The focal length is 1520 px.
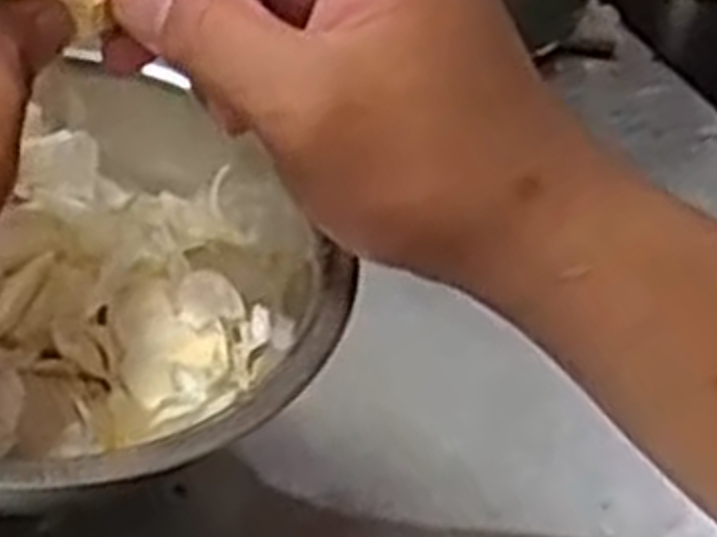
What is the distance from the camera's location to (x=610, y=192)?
380mm

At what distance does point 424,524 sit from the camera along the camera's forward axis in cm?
44.4

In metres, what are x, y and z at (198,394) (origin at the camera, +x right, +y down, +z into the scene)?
(-0.041, 0.032, 0.394)

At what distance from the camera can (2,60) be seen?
0.343m

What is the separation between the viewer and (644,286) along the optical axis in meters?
0.380

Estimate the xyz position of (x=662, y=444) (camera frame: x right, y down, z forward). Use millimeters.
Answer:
(76, 44, 402)

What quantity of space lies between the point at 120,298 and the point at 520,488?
0.421 feet

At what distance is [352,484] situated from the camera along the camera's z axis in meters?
0.448

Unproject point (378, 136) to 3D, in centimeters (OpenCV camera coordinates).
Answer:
(0.4, -3.1, 35.2)

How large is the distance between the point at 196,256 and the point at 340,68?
12.5 centimetres

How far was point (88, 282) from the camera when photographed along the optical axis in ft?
1.395

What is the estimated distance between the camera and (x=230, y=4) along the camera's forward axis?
359mm

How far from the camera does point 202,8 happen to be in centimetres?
36.1

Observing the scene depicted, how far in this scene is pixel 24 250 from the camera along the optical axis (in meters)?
0.431

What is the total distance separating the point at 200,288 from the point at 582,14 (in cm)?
27.6
